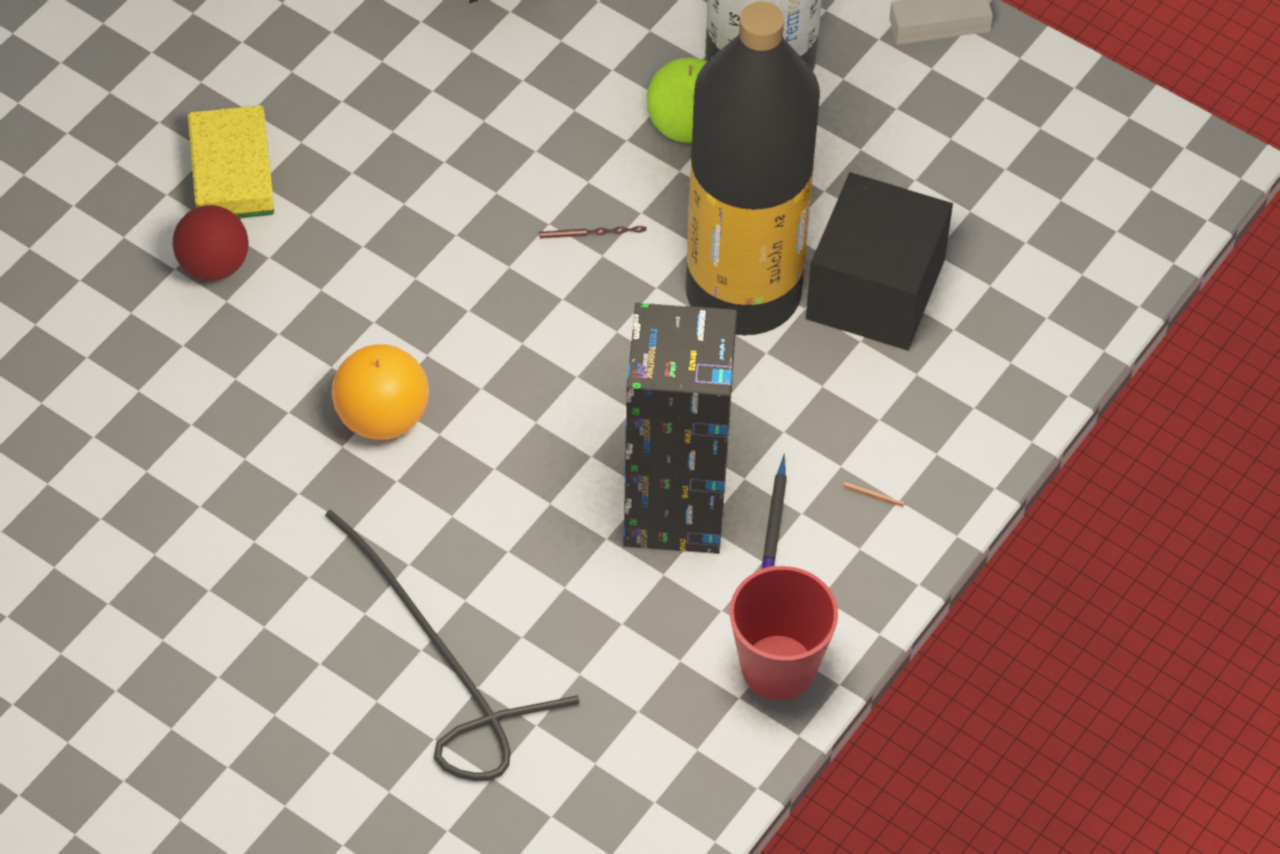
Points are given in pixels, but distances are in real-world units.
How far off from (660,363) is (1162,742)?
114.9 cm

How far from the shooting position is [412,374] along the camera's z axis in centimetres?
245.3

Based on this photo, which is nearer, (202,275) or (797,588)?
(797,588)

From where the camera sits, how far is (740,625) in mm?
2355

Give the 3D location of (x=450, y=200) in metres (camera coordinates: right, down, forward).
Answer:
(-0.145, -0.173, 2.610)

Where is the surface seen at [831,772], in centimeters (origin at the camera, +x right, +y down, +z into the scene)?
(18.2, 32.8, 324.1)

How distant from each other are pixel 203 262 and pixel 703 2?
0.475 m

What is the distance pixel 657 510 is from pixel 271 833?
13.79 inches

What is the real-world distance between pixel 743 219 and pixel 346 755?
0.471 meters

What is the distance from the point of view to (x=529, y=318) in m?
2.550

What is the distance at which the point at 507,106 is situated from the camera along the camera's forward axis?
2662 millimetres

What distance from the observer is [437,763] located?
2339 mm

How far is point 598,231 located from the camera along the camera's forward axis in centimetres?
259.1

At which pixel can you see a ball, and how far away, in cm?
[210, 243], 252.1 cm

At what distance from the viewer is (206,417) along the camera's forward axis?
8.192 feet

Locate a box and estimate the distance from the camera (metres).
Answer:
(678,426), 2.305 metres

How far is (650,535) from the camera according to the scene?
2.424m

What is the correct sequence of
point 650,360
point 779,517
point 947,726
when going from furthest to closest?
point 947,726 > point 779,517 > point 650,360

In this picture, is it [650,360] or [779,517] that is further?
[779,517]
